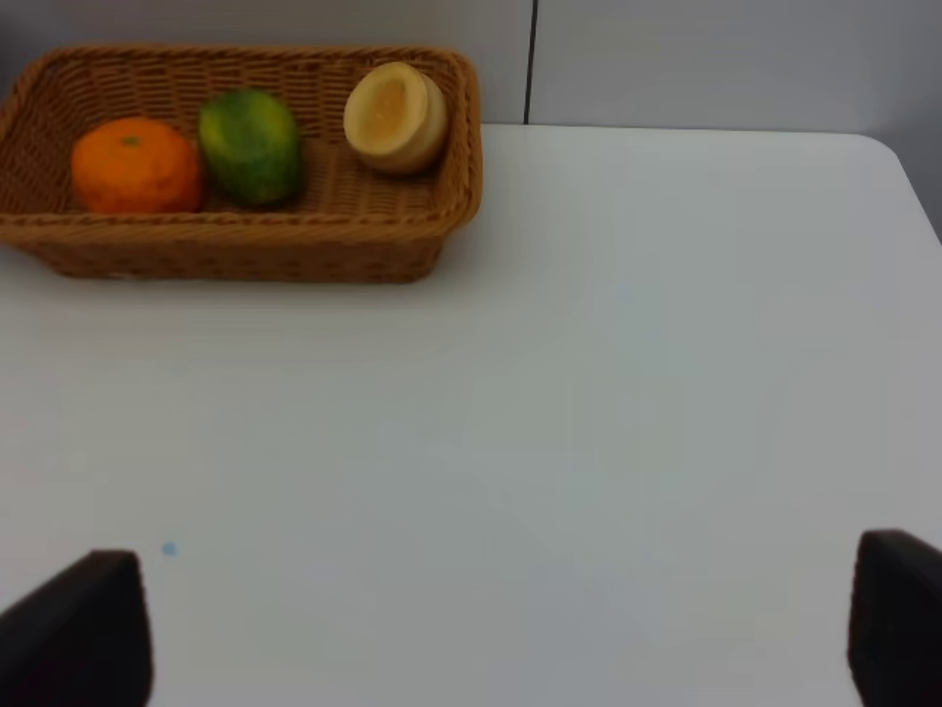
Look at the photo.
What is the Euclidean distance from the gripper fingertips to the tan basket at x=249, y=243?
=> Around 386 millimeters
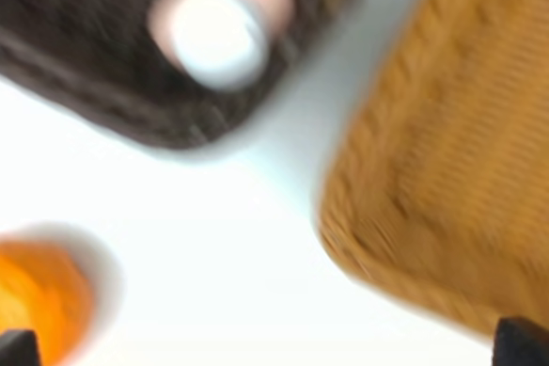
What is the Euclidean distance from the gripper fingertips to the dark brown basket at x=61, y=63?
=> Around 130 millimeters
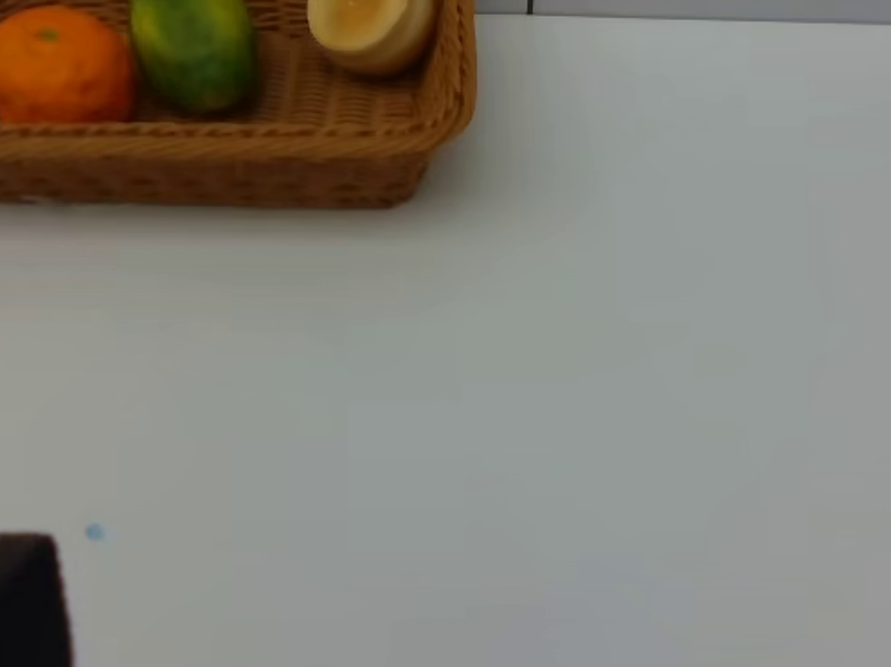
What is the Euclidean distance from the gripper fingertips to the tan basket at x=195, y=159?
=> Around 384 millimeters
